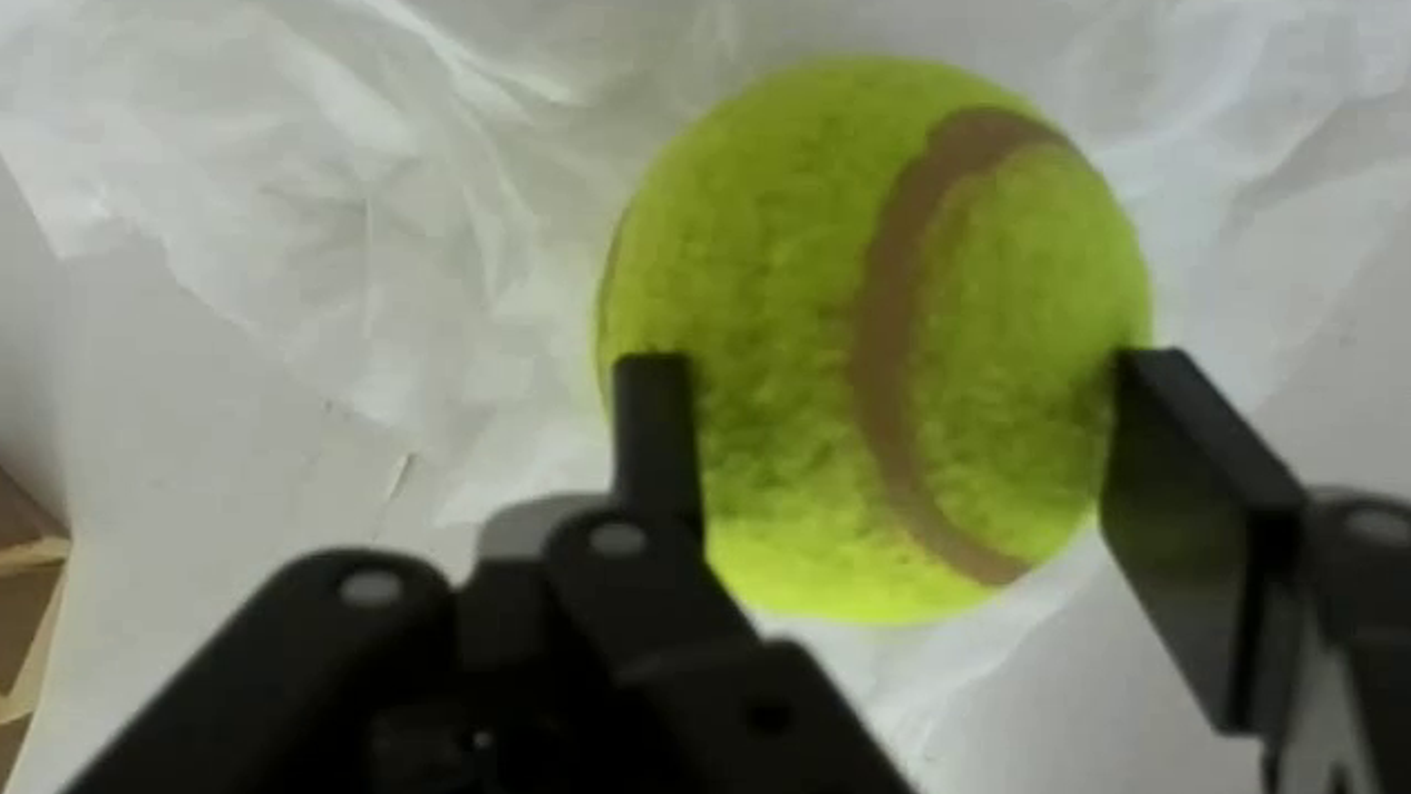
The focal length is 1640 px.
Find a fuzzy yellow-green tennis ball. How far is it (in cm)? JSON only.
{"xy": [877, 244], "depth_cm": 16.2}
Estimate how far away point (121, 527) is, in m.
0.257
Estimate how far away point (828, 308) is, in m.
0.161
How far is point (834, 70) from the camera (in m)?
0.180
